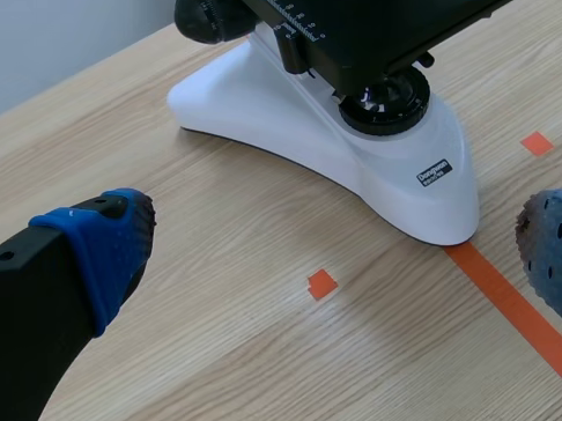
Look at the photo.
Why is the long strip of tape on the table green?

The long strip of tape is orange, not green.

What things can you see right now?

I can see a microscope, a wood-grain table, pieces of tape and parts of my gripper.

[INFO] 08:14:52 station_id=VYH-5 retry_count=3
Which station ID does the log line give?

VYH-5

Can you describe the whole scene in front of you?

A white and black microscope stands on a light wood-grain table, with its upper part out of view. Pieces of orange tape are stuck to the tabletop, and a pale grey surface shows in the top left corner. My gripper's fingers reach in from the left and right edges, and the left one has a blue covering.

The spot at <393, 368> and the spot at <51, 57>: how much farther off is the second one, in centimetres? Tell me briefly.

Roughly 96.9 centimetres.

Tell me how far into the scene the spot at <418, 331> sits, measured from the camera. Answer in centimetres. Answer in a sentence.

The spot at <418, 331> sits about 30.7 centimetres away.

